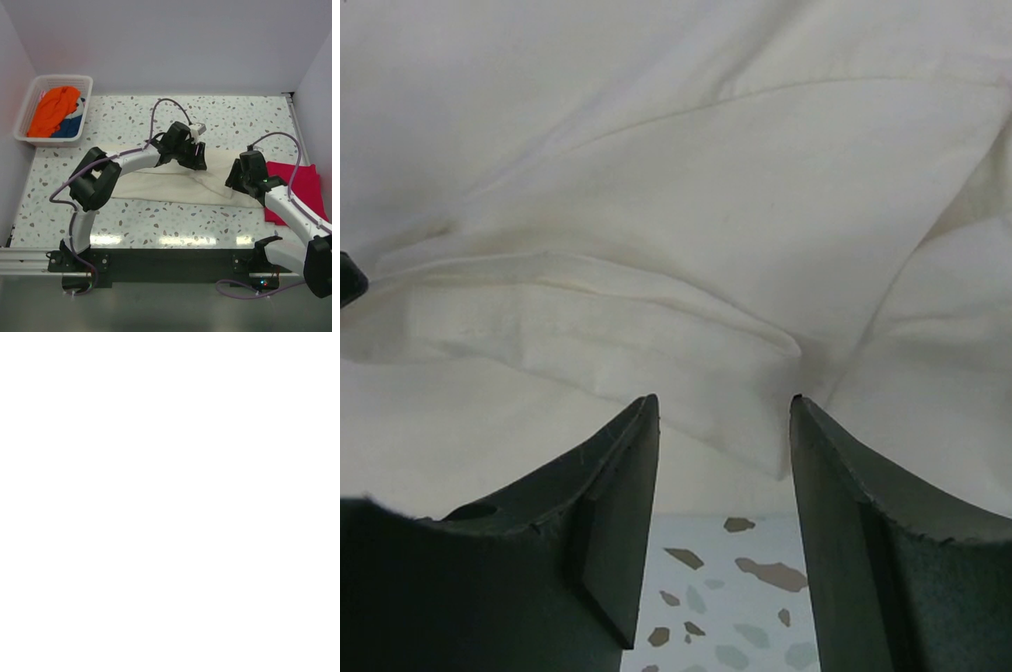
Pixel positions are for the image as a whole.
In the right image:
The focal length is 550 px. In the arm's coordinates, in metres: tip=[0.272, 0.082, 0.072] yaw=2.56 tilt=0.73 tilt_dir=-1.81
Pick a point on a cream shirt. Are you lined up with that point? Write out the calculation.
Cream shirt: pixel (689, 168)
Spot straight below the gripper: (772, 361)
Error right in the image ≈ -0.031 m
Error up in the image ≈ 0.071 m
Image right, in the arm's axes = (cos(yaw), sin(yaw)) = (cos(2.56), sin(2.56)) = (-0.836, 0.549)
Image up, in the arm's axes = (-sin(yaw), cos(yaw)) = (-0.549, -0.836)
Move = error right × image right + error up × image up = -0.031 × (-0.836, 0.549) + 0.071 × (-0.549, -0.836) = (-0.013, -0.076) m
New position = tip + move = (0.272, 0.082) + (-0.013, -0.076) = (0.259, 0.006) m
Length of the move = √((-0.013)² + (-0.076)²) = 0.077 m
Lined up (within 0.02 m)? 0.077 ≥ 0.02, so no
